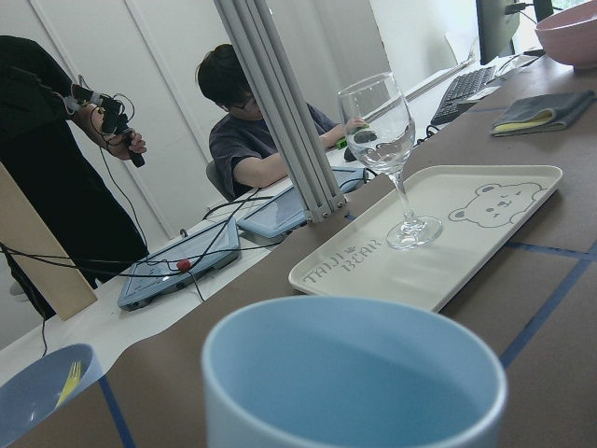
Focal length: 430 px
In camera coordinates, the spot at pixel 562,313 has a depth of 34.5 cm.
A string stretched from the spot at pixel 382,418 to the spot at pixel 414,213 would measure 45.3 cm.
The camera is separated from the spot at pixel 537,160 by 58.1 cm.
